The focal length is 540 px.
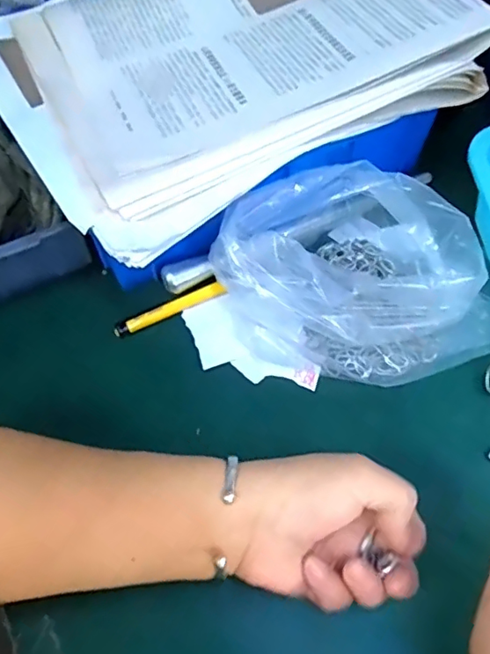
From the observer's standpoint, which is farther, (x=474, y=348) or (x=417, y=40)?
(x=474, y=348)

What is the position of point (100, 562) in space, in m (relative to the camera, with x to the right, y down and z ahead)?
(-0.068, 0.111, 0.256)

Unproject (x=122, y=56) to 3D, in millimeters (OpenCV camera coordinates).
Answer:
(-83, -183, 372)

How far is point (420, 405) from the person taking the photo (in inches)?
14.30

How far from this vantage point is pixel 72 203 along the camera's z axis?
0.323 metres

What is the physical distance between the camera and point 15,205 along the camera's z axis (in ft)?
1.292

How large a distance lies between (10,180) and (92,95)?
0.090 metres

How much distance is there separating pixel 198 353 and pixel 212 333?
0.019 m

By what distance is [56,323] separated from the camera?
1.337ft

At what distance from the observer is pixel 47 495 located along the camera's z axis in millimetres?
257

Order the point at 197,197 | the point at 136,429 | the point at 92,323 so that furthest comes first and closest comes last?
1. the point at 92,323
2. the point at 136,429
3. the point at 197,197

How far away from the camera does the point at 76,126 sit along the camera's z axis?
352 mm

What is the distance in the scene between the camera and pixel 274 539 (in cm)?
25.9

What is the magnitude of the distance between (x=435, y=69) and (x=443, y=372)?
19.9cm

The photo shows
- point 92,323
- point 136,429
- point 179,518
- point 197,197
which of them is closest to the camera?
point 179,518

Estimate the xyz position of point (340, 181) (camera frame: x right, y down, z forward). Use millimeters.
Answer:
(66, -99, 367)

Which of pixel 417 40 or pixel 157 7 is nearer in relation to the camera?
pixel 417 40

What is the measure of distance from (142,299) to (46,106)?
143 millimetres

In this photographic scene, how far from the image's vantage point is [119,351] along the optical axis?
1.254 feet

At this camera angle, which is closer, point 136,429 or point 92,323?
point 136,429

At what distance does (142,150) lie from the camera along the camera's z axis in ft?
1.074

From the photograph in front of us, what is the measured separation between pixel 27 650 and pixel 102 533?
0.100 m

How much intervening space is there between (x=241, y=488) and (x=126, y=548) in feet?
0.201
